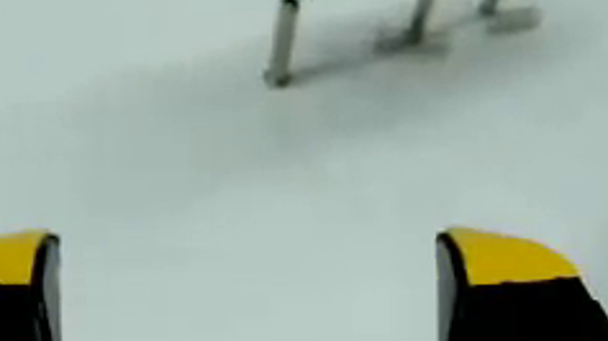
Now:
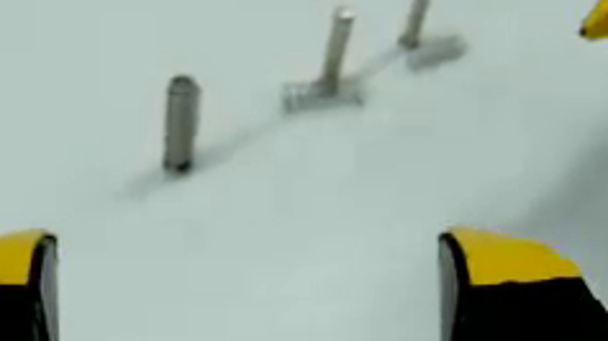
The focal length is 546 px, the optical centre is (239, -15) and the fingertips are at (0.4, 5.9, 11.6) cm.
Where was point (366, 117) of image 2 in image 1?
[447, 68]
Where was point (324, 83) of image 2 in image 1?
[411, 33]
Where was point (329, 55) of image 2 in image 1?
[418, 5]
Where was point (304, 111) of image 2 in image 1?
[392, 54]
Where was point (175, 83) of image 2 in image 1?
[284, 4]
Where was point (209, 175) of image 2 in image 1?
[306, 93]
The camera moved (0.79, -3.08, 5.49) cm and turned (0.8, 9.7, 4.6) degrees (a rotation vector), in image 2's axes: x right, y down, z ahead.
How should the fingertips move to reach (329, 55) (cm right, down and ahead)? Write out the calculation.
In image 1: (418, 5)
Lens distortion: small
With the camera's turn undone = (418, 5) rotated by (-0.8, -9.7, -4.6) degrees = (322, 1)
Shift in y = 1 - 55 = -54 px
Pixels from centre = 1 - (-15) = 16 px
Depth = (focal length × move down - pixels from centre × move ahead) / shift = (546 × (-3.08) - 16 × 5.49) / (-54) = (-1681.68 - 87.84) / (-54) = -1769.52 / (-54) = 32.8 cm
Right of the camera = (x - centre x) × depth / focal length = (329 - 239) × 32.8 / 546 = 5.4 cm
Down from the camera = (y - centre y) × depth / focal length = (55 - (-15)) × 32.8 / 546 = 4.2 cm
Offset = (right, down, depth) - fingertips = (5.4, 4.2, 32.8) - (0.4, 5.9, 11.6) = (5.0, -1.7, 21.2) cm
If I closed now, would that point be between the fingertips? no
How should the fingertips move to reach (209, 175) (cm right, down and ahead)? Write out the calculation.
In image 1: (306, 93)
Lens distortion: too large to triangulate
Depth by eye ≈ 26.9 cm
Right of the camera ≈ -1.5 cm
Down from the camera ≈ 9.8 cm
Offset = (right, down, depth) - fingertips = (-1.5, 9.8, 26.9) - (0.4, 5.9, 11.6) = (-1.9, 3.9, 15.3) cm
If I closed now, would that point be between the fingertips? no
